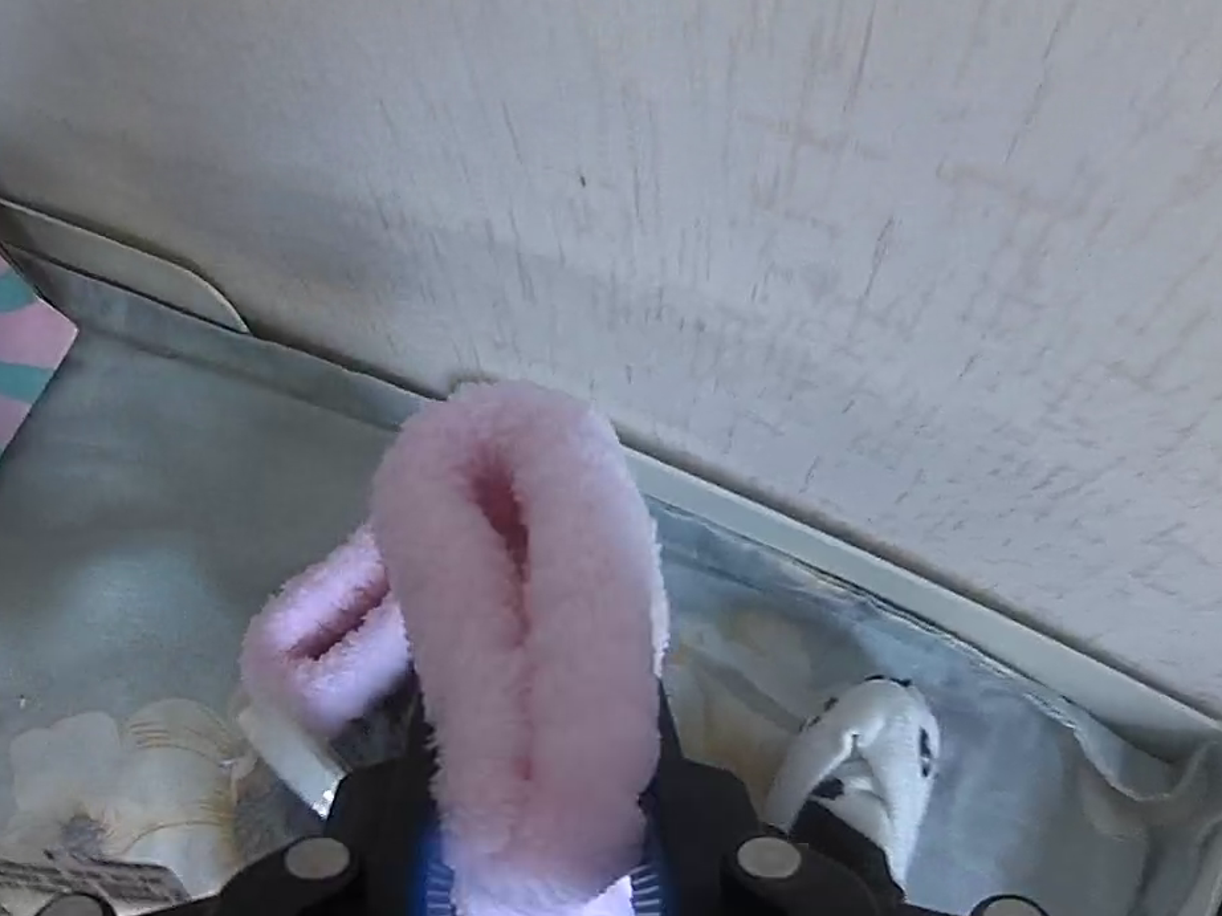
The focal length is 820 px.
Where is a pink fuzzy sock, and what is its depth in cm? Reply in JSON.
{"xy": [506, 509], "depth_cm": 11.8}
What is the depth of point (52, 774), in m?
0.23
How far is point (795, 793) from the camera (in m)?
0.20
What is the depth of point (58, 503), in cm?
27.4
